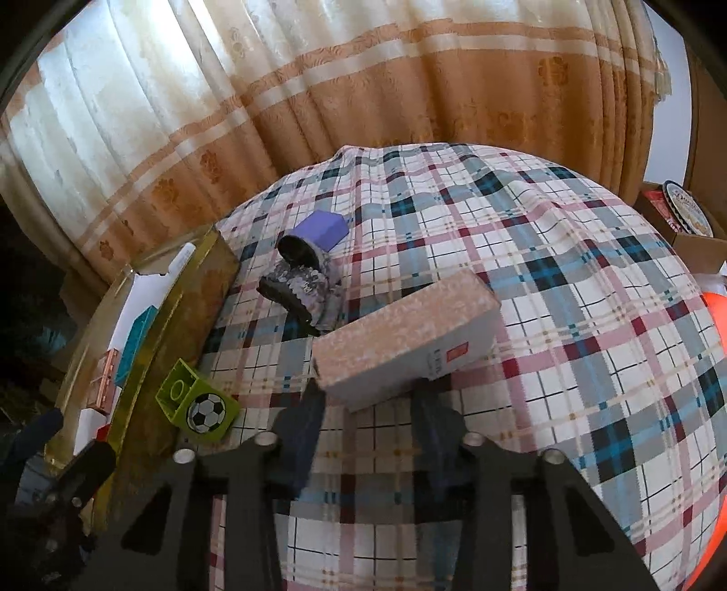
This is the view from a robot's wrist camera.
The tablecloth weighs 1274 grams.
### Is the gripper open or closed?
The gripper is open, with a gap between its fingers.

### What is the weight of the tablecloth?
The tablecloth weighs 1274 grams.

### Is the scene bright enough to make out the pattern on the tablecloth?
Yes, the scene is lit well enough for the tablecloth's pattern to be clear.

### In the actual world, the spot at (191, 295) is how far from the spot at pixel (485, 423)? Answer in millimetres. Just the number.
217

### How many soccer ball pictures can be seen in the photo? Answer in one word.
One

